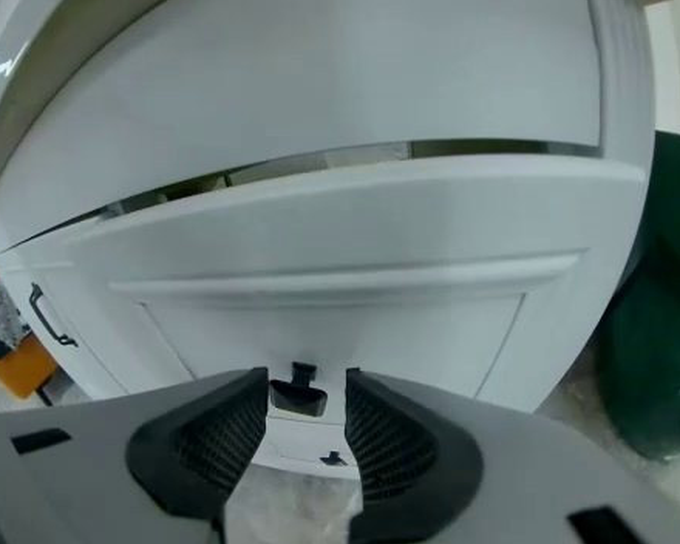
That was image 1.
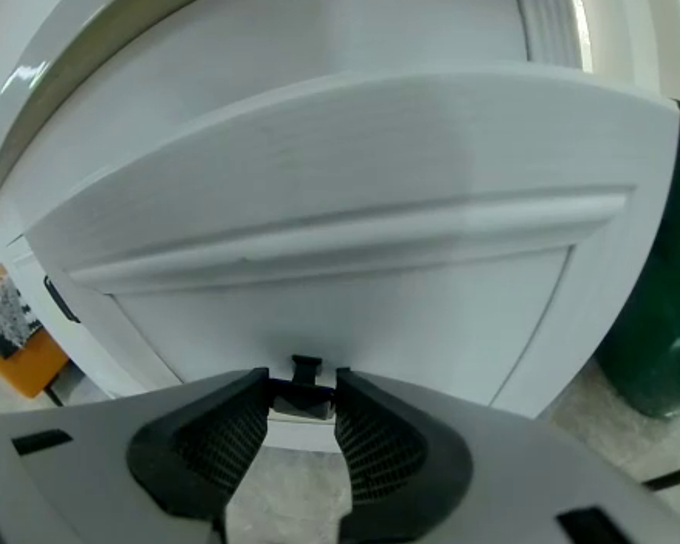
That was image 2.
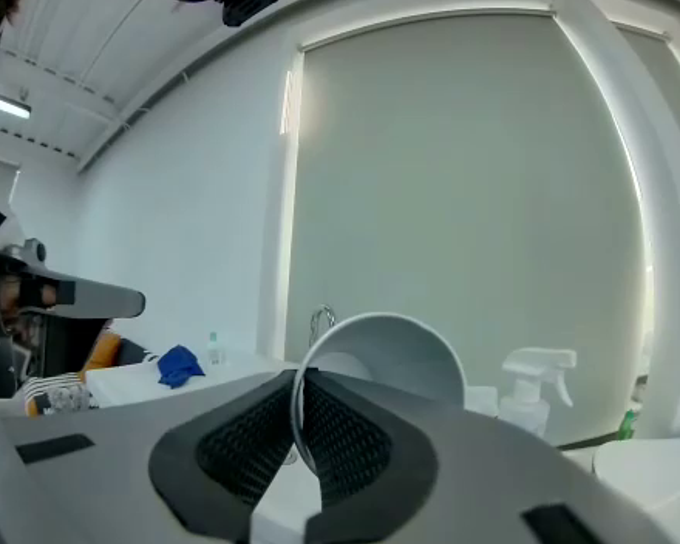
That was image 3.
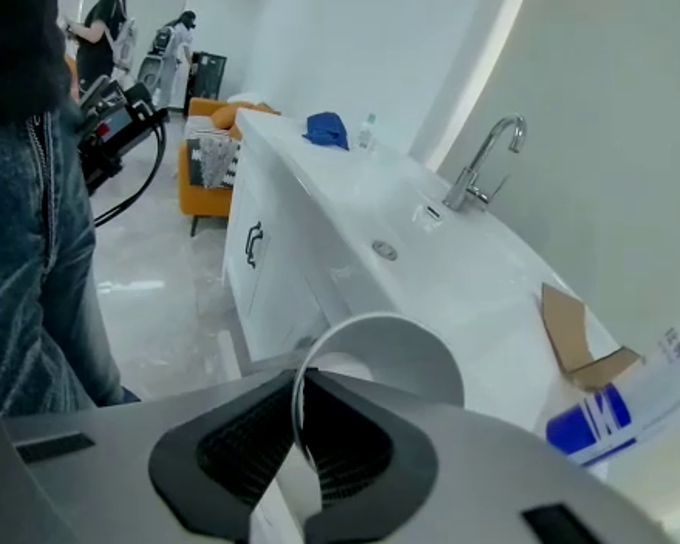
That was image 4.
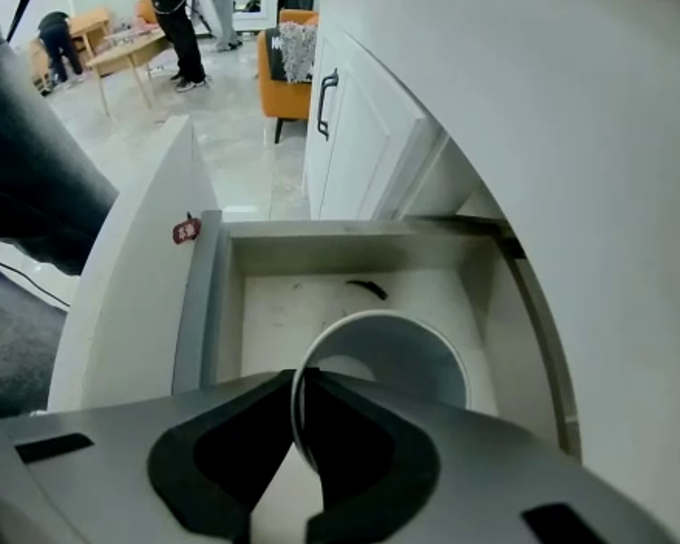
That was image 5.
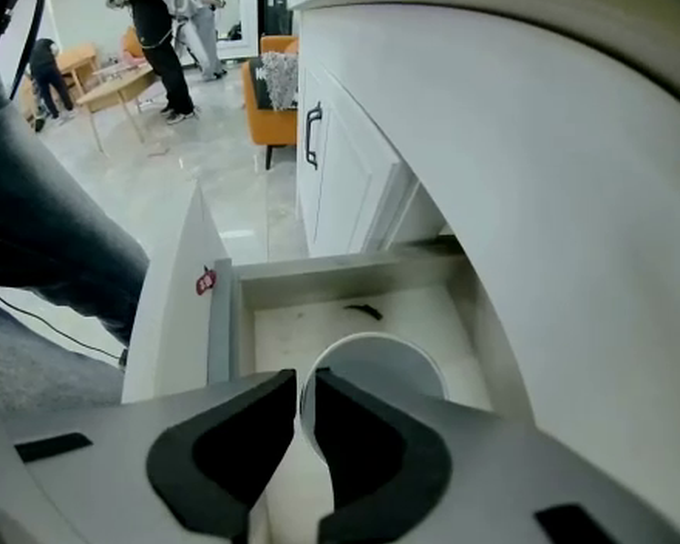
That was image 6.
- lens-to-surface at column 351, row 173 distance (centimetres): 25.4
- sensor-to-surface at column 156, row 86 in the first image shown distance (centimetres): 6.5
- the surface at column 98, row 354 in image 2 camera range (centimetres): 33.2
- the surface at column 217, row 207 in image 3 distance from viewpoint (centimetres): 95.6
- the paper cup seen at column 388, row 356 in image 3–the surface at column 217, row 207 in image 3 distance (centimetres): 108.0
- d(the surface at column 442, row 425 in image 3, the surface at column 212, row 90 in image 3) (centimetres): 184.1
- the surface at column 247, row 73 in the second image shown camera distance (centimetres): 10.2
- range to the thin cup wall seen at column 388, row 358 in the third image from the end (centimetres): 12.7
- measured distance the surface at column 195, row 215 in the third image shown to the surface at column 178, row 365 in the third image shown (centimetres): 75.8
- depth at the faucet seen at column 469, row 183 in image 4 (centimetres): 51.2
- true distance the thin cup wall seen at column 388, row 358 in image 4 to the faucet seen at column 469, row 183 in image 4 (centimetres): 54.5
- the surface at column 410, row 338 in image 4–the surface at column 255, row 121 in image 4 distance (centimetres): 63.7
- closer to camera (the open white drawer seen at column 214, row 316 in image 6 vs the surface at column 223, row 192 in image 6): open white drawer seen at column 214, row 316 in image 6
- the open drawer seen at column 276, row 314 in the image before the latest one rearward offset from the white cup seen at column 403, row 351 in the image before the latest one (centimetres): 5.9
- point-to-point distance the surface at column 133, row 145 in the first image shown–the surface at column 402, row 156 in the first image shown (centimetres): 13.4
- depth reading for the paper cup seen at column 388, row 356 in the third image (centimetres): 12.7
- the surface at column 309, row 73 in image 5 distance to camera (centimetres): 77.5
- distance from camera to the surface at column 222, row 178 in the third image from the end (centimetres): 99.7
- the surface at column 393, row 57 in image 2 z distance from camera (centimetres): 9.9
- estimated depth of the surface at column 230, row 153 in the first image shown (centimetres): 8.6
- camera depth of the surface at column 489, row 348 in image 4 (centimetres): 24.4
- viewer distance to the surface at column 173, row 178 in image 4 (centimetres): 146.8
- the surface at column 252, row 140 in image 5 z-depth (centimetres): 108.1
